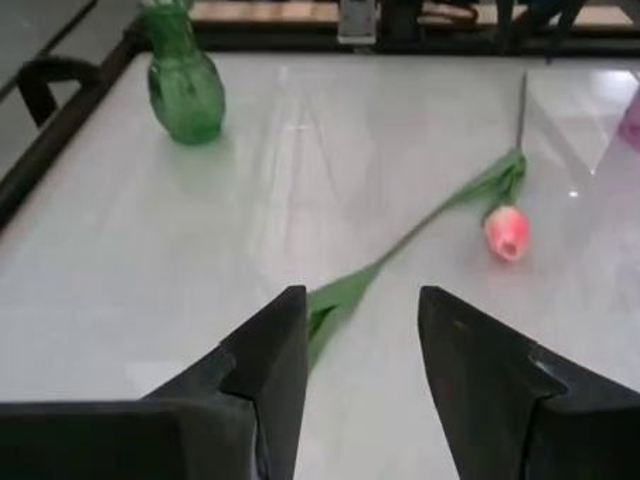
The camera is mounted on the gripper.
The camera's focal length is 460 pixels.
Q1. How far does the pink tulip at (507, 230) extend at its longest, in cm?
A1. Approx. 4.5 cm

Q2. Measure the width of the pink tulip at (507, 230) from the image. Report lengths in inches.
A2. Approx. 1.2 in

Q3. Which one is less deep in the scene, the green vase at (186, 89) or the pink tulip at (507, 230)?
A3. The pink tulip

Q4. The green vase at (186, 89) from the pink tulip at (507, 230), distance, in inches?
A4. Approx. 12.3 in

